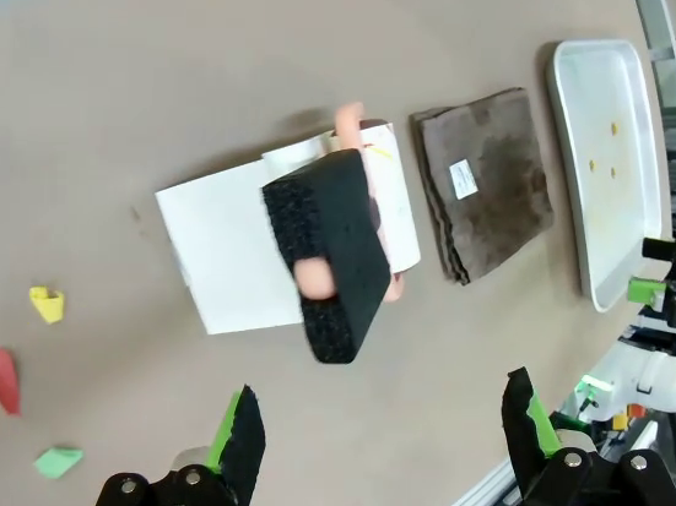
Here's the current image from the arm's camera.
70 cm — is the surface at (556, 235) closer than that to the camera? Write 1 for yes and 0 for no. 1
Would you say the lint roller at (333, 251) sits under 23 cm away from the camera? Write 1 for yes and 0 for no. 1
Hey, which is nearer the camera, the surface at (444, 388) or the surface at (326, 44)? surface at (326, 44)
Is the surface at (196, 42) farther from the camera than the surface at (299, 246)? Write 1 for yes and 0 for no. 1
So how far away from us is the surface at (33, 417) in this picture in cm? Roughly is fine. Just the number. 24
